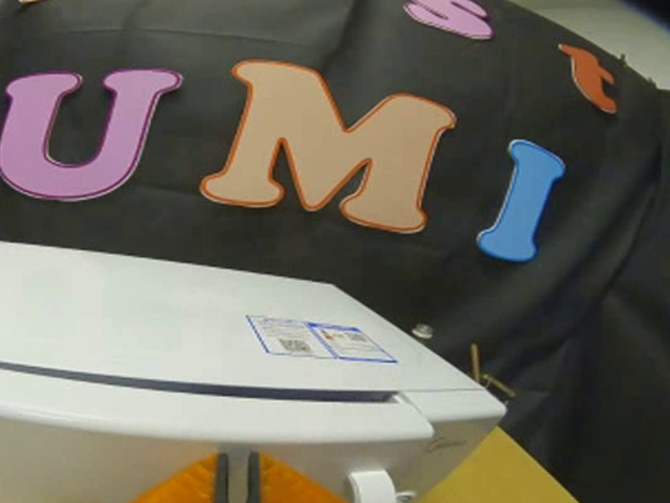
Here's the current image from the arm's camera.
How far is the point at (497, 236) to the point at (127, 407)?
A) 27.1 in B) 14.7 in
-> A)
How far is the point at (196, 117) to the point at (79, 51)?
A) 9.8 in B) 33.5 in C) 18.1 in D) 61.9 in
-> A)
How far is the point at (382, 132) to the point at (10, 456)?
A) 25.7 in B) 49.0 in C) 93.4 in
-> A)
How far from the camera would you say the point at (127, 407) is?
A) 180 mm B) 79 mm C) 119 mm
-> C)
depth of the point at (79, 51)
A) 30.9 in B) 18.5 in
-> B)
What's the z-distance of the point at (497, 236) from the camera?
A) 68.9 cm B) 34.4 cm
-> A)
